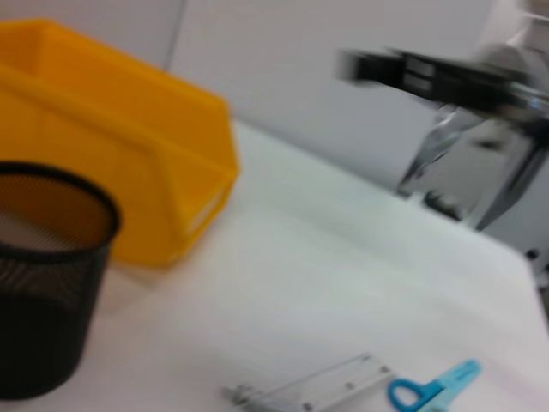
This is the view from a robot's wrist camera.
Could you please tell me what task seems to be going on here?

It isn't clear from this one photo, but it may be a robot getting ready to handle items on a table.

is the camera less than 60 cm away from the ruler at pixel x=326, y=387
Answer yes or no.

Yes

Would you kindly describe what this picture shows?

A slightly blurry view of a white tabletop with a yellow-orange plastic bin, a black mesh container, blue scissors and a pale metallic-looking piece, with dark and metallic equipment at the upper right.

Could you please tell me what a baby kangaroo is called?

A joey

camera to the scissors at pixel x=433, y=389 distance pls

41.1 cm

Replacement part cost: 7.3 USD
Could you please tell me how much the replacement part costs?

The replacement part costs 7.3 USD.

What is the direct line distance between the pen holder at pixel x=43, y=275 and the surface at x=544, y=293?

208.0 cm

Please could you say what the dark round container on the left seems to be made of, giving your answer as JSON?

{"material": "metal mesh"}

